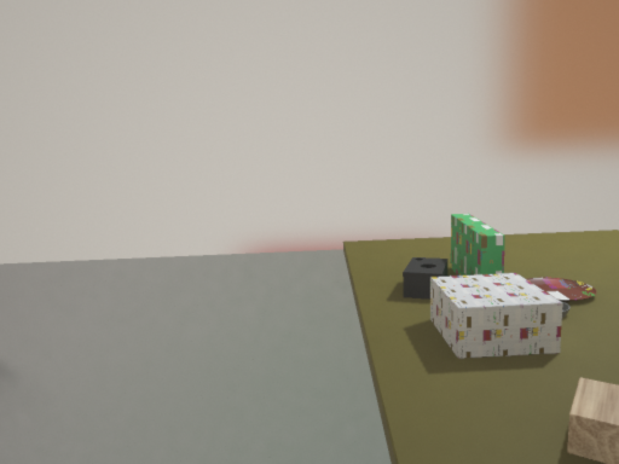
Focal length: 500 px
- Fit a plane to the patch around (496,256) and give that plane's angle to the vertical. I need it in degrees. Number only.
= 0
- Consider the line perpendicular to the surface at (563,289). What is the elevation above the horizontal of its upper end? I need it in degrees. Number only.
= 88
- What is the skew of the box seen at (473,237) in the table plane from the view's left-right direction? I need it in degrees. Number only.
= 87
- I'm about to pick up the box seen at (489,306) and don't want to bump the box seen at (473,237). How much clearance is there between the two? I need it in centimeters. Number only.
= 6.5
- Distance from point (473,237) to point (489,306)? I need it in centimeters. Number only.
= 28.0
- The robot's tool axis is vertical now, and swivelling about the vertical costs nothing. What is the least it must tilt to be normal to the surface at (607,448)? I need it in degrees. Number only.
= 90
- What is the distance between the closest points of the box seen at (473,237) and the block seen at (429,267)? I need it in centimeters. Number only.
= 3.0
